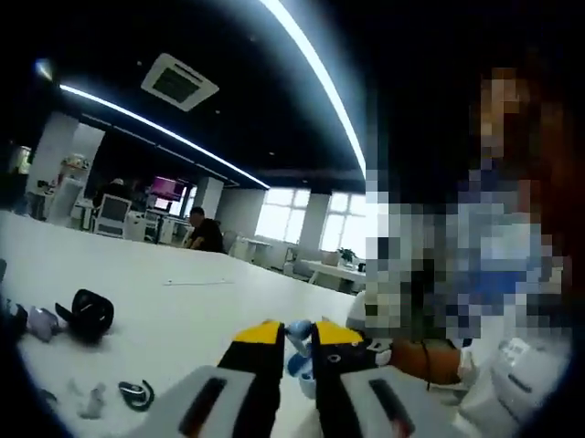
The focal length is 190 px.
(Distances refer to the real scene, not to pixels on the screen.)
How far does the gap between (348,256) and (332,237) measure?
147.5 cm

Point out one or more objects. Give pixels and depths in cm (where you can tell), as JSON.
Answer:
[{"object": "dark ear hook", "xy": [137, 394]}, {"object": "pale scrap", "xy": [90, 401]}, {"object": "seated person", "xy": [205, 237]}, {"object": "white table", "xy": [210, 310], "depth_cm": 38.6}, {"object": "open black earbud case", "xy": [87, 314]}]

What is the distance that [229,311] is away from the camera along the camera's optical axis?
16.45 inches

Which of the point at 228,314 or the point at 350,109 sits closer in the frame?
the point at 228,314

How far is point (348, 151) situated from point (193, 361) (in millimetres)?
3427

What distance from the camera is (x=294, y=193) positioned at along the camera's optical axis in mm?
5326

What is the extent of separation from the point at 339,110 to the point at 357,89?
368 mm

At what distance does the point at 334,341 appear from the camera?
0.083m

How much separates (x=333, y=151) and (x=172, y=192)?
9.453 feet

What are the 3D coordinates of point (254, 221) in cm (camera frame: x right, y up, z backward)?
(-123.8, 29.5, -558.4)

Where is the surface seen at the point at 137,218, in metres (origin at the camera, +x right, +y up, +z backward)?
(-2.392, 0.193, -2.169)

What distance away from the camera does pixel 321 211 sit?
4.859 m

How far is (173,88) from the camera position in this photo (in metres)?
1.558

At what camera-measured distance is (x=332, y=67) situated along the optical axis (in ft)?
4.751

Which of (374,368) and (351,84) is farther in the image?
(351,84)

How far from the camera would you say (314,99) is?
2.030 m

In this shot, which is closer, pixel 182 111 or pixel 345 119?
pixel 345 119

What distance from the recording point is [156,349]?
0.597 feet
